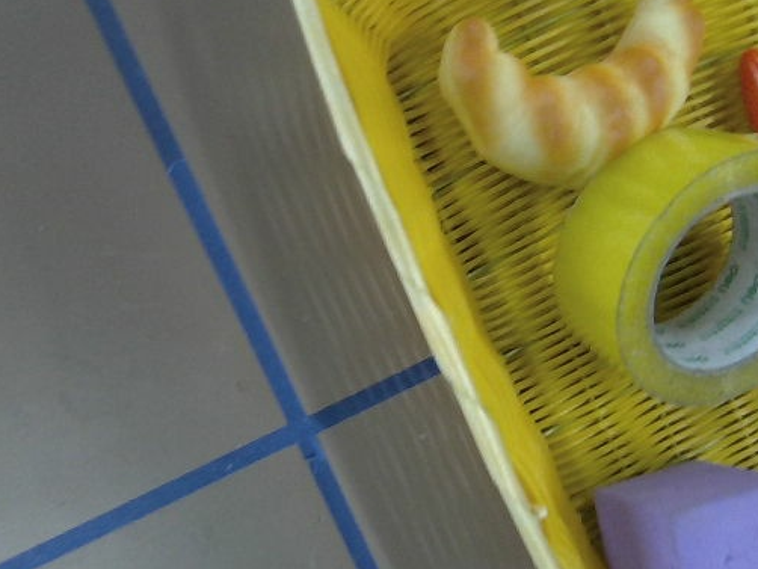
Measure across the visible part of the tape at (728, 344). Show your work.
Actual size ≈ 11.4 cm
Opposite edges: (684, 130), (684, 403)
Apparent size = 403 - 130 = 273 px
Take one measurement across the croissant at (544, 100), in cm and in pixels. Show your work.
Actual size ≈ 10.2 cm
Opposite edges: (456, 113), (689, 79)
Apparent size = sqrt((689 - 456)^2 + (113 - 79)^2) = 235 px
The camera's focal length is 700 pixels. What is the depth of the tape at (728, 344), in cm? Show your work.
Distance from the camera = focal length * actual size / apparent size = 700 * 11.4 / 273 = 29.2 cm
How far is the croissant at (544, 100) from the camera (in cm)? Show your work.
Distance from the camera = focal length * actual size / apparent size = 700 * 10.2 / 235 = 30.4 cm
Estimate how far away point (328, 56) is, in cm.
25.1
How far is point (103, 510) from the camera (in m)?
0.333
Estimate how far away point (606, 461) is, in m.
0.350
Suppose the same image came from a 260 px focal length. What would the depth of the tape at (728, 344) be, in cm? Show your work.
Distance from the camera = focal length * actual size / apparent size = 260 * 11.4 / 273 = 10.9 cm
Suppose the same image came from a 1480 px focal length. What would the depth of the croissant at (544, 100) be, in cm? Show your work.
Distance from the camera = focal length * actual size / apparent size = 1480 * 10.2 / 235 = 64.2 cm
